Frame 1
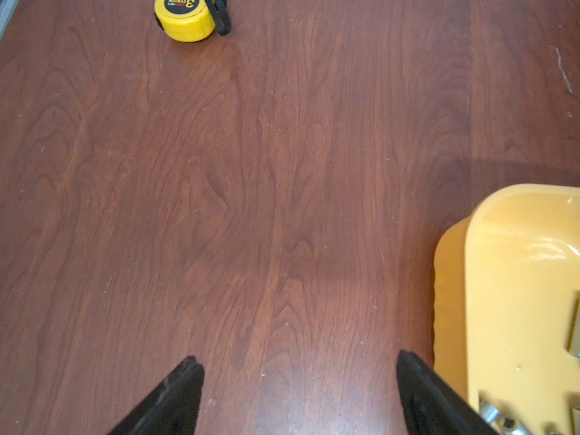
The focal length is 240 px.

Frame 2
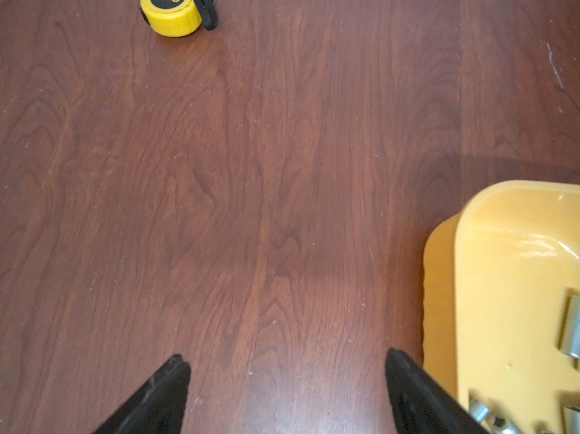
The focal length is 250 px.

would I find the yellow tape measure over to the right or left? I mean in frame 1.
Left

